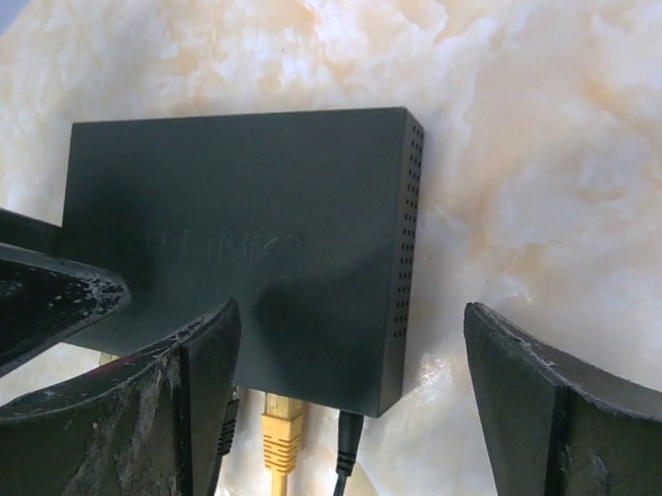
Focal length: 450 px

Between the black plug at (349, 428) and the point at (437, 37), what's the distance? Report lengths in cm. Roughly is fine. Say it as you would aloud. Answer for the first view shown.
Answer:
Fifteen centimetres
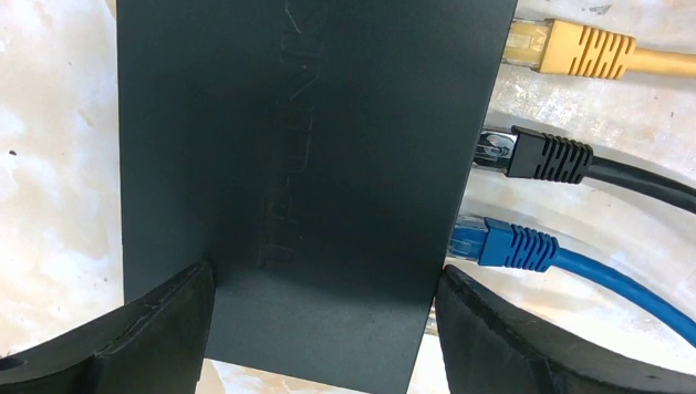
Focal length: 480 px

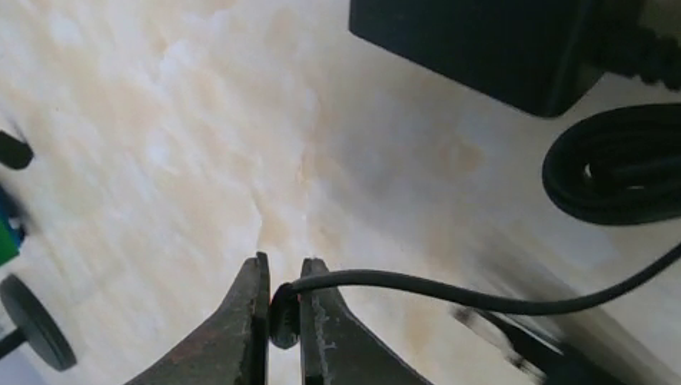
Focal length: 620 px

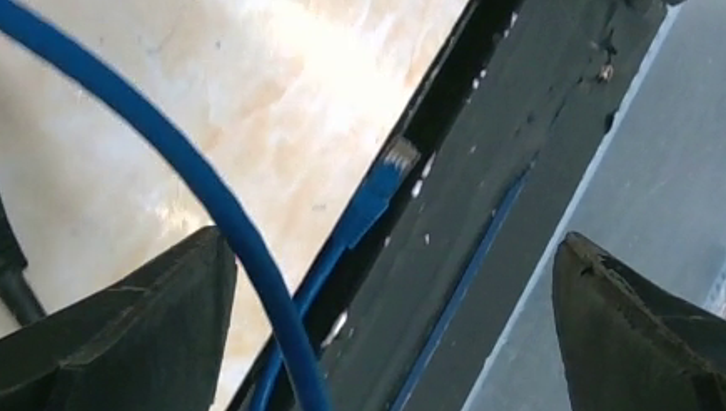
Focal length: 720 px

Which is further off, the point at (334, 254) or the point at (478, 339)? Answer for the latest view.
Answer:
The point at (478, 339)
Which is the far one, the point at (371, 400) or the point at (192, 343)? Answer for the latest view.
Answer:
The point at (371, 400)
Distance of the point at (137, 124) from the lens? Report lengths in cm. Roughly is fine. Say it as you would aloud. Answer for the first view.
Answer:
Nineteen centimetres
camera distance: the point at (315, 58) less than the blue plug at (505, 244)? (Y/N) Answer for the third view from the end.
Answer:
Y
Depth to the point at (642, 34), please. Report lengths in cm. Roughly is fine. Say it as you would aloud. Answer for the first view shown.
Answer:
Thirteen centimetres
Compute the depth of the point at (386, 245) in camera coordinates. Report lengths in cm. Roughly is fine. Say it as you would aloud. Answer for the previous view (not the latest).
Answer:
Sixteen centimetres
